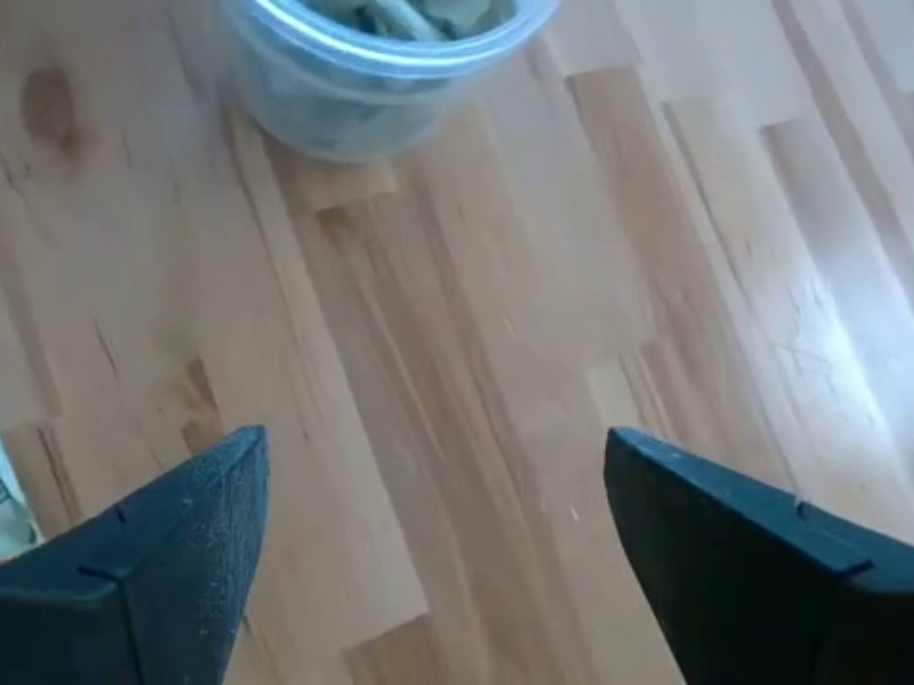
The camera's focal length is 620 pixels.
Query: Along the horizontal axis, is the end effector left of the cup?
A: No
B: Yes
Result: A
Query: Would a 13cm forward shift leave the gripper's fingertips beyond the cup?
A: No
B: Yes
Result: B
